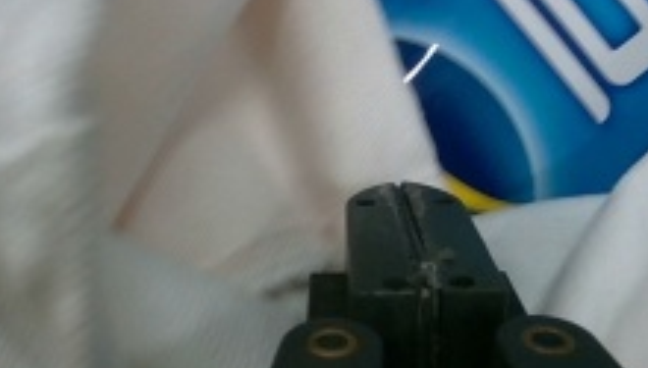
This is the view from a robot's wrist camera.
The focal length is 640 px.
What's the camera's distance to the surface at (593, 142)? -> 12 centimetres
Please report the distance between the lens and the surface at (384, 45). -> 11 centimetres
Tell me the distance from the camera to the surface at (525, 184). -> 12 centimetres
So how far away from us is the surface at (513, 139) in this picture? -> 12 centimetres
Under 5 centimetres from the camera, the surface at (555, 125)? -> no
